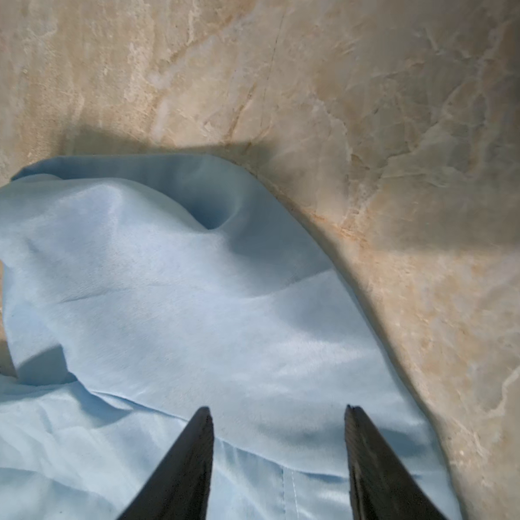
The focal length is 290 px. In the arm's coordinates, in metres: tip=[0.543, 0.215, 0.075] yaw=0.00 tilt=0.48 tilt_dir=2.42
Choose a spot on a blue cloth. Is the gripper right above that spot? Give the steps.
Blue cloth: at (177, 302)
Going straight down, the gripper lands at: (308, 355)
Offset right in the picture ≈ -0.067 m
Offset up in the picture ≈ 0.019 m
Picture right, in the arm's axes = (cos(yaw), sin(yaw)) = (cos(0.00), sin(0.00)) = (1.000, 0.000)
Picture up, in the arm's axes = (-sin(yaw), cos(yaw)) = (0.000, 1.000)
Move = offset right * picture right + offset up * picture up = -0.067 * (1.000, 0.000) + 0.019 * (0.000, 1.000) = (-0.067, 0.019) m
New position = tip + move = (0.543, 0.215) + (-0.067, 0.019) = (0.476, 0.234) m
Length of the move = sqrt((-0.067)^2 + 0.019^2) = 0.070 m
Lined up (within 0.02 m)? 0.070 >= 0.02, so no
